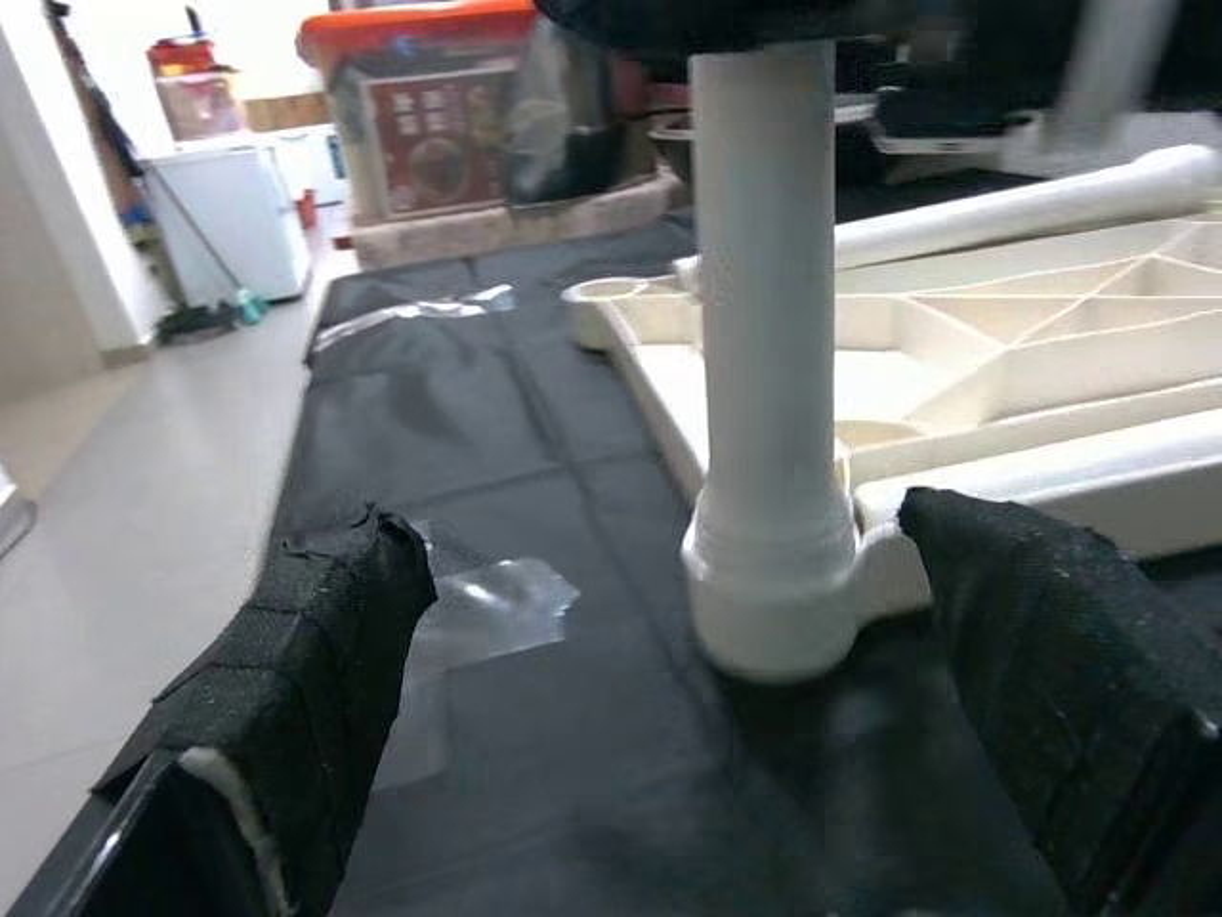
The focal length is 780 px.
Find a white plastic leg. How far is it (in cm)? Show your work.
Location: (770, 543)
Edge pixels: (758, 52), (772, 680)
Span in pixels = √((772 − 758)² + (680 − 52)²) = 628 px
True span ≈ 16.7 cm
Depth = focal length × true span / span in pixels = 780 × 16.7 / 628 = 20.7 cm
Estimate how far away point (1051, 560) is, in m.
0.077
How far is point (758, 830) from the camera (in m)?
0.197
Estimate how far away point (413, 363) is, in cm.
56.0
